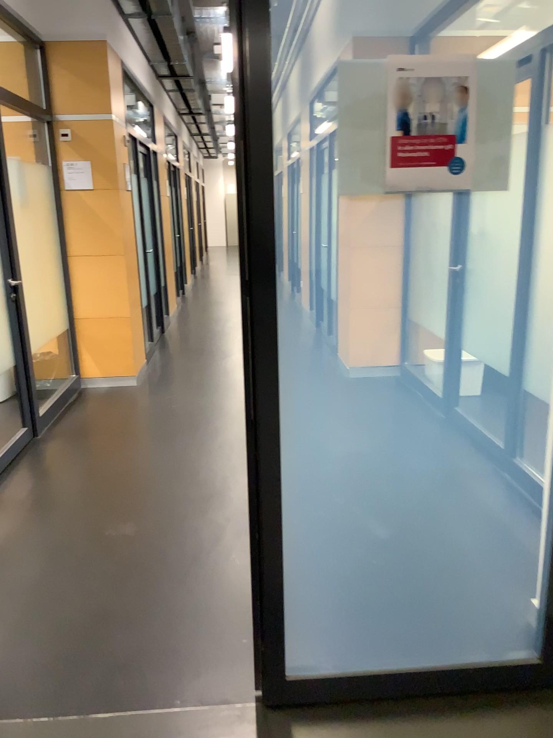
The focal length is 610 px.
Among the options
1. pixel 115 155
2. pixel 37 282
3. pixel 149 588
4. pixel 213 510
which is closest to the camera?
pixel 149 588

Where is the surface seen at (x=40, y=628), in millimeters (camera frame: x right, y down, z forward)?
(-826, 940, 2146)

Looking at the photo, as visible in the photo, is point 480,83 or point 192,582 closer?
point 480,83

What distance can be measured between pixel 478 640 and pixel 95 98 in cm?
443

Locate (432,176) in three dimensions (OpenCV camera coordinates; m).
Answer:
(0.36, -0.43, 1.42)

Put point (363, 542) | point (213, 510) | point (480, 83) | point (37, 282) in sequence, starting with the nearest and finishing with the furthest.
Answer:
point (480, 83)
point (363, 542)
point (213, 510)
point (37, 282)

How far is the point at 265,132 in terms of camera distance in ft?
4.56

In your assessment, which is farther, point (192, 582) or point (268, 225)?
point (192, 582)

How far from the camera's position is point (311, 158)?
1421 mm

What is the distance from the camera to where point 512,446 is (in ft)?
5.30

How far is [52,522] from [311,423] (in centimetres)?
183

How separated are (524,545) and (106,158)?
411cm

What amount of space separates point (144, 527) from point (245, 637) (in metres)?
0.90

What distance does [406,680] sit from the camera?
179 centimetres

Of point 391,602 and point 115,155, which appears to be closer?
point 391,602

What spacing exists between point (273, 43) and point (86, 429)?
3.22 meters

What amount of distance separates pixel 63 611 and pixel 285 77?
1.95 m

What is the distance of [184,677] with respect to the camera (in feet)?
6.28

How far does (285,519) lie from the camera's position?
162 cm

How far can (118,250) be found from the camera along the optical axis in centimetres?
480

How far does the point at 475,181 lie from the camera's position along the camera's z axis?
1.43m

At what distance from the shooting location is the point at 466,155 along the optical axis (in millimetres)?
1415

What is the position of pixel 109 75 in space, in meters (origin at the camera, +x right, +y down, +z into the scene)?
(-1.24, -2.13, 4.55)
